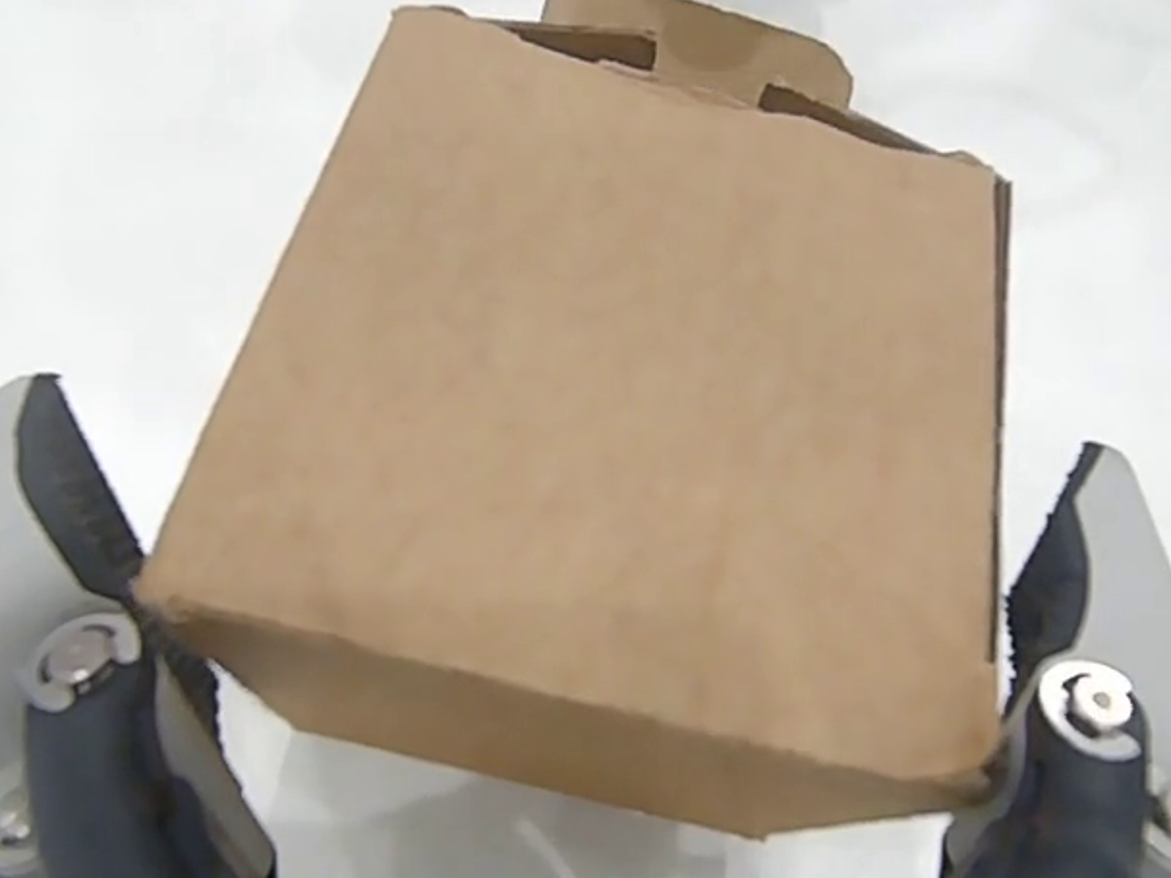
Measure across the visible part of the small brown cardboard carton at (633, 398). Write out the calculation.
Actual span ≈ 8.0 cm
Opposite edges: (259, 309), (1002, 487)
Span in pixels = √((1002 − 259)² + (487 − 309)²) = 764 px
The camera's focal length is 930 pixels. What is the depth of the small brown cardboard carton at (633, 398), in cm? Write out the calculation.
Distance = focal length × actual span ÷ span in pixels = 930 × 8.0 ÷ 764 = 9.7 cm
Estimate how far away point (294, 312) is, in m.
0.096
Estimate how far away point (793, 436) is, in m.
0.097
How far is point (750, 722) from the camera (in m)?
0.082
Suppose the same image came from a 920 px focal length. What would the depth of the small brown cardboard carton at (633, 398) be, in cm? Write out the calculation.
Distance = focal length × actual span ÷ span in pixels = 920 × 8.0 ÷ 764 = 9.6 cm
